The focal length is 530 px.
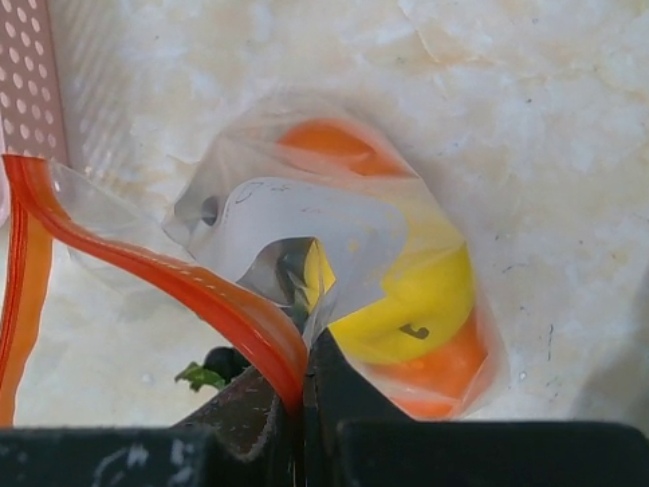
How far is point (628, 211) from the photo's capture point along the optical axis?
1.118 feet

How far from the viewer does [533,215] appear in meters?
0.344

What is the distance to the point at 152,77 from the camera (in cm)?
35.2

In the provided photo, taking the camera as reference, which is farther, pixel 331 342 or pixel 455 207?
pixel 455 207

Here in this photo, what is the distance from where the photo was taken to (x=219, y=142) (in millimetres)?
343

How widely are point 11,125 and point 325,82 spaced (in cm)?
18.8

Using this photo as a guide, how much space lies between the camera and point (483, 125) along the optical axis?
0.343 meters

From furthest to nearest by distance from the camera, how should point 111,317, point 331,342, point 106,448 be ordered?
point 111,317
point 331,342
point 106,448

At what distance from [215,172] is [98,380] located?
0.167 metres

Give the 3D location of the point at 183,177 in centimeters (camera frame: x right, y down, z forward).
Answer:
(-9.5, -4.4, 35.3)

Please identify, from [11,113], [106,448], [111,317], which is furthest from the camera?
[111,317]

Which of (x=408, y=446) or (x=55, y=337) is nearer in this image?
(x=408, y=446)

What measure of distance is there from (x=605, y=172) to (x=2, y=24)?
1.221ft

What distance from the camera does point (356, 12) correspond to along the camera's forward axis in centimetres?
34.4

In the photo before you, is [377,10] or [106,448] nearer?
[106,448]

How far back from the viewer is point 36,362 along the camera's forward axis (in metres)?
0.362

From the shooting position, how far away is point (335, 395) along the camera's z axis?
88 millimetres

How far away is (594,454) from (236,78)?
34.8 centimetres

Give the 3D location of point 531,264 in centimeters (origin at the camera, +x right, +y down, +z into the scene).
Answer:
(13.6, 1.4, 34.5)

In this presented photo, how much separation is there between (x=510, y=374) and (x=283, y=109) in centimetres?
23.0

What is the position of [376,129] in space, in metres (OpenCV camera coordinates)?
(0.033, -0.073, 0.340)

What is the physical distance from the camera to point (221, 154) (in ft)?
1.109

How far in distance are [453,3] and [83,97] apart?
254 millimetres
